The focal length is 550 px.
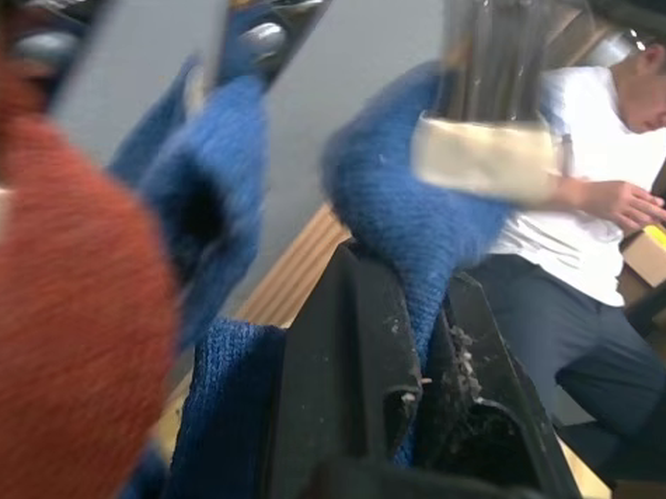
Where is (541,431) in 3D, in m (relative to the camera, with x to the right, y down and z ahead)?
(0.024, 0.021, 0.063)

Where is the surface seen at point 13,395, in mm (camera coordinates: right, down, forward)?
(-50, 23, 86)

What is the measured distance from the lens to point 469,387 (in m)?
0.065

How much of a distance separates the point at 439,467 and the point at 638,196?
999 millimetres

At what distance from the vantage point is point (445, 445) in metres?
0.067

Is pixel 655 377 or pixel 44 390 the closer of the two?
pixel 44 390

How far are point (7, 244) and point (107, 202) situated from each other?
0.017 meters

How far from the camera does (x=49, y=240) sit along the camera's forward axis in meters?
0.086

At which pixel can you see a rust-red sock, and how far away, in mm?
(14, 316), 84 mm

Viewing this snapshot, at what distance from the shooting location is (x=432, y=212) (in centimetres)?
8.0

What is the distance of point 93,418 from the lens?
0.086 meters

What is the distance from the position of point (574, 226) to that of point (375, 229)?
0.966 meters

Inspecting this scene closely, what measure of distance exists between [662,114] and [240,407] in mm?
1046

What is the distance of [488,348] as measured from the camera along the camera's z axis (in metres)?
0.070

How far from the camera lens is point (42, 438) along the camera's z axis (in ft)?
0.287

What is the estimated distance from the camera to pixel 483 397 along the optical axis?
0.209 feet

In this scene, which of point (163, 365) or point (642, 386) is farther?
point (642, 386)
